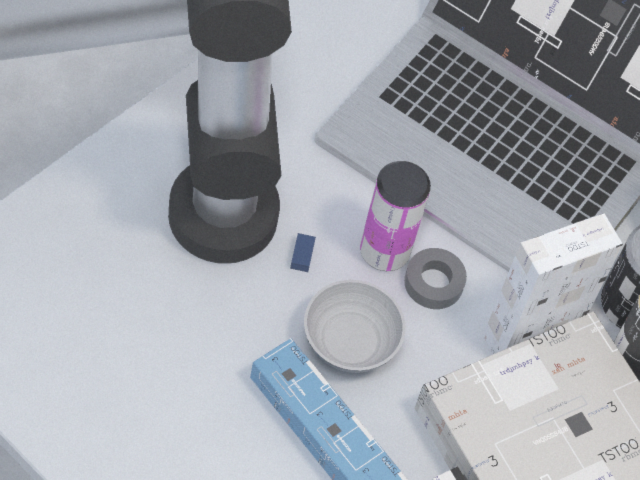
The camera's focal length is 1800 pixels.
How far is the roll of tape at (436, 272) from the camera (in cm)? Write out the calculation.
Real size ~ 6.4 cm
Endpoints: (425, 307), (444, 250)
Size in pixels = sqrt((444 - 425)**2 + (307 - 250)**2) = 60 px
Depth = focal length * real size / size in pixels = 1800 * 6.4 / 60 = 192.0 cm
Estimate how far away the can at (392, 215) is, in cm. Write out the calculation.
Real size ~ 5.1 cm
Endpoints: (369, 208), (419, 223)
Size in pixels = sqrt((419 - 369)**2 + (223 - 208)**2) = 52 px
Depth = focal length * real size / size in pixels = 1800 * 5.1 / 52 = 176.5 cm
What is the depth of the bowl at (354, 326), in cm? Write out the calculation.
Real size ~ 9.9 cm
Endpoints: (304, 326), (404, 326)
Size in pixels = 404 - 304 = 100 px
Depth = focal length * real size / size in pixels = 1800 * 9.9 / 100 = 178.2 cm
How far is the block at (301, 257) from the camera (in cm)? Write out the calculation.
Real size ~ 3.8 cm
Endpoints: (299, 270), (306, 235)
Size in pixels = sqrt((306 - 299)**2 + (270 - 235)**2) = 36 px
Depth = focal length * real size / size in pixels = 1800 * 3.8 / 36 = 190.0 cm
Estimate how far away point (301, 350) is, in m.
1.746
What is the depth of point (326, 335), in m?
1.793
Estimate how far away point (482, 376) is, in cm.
173.2
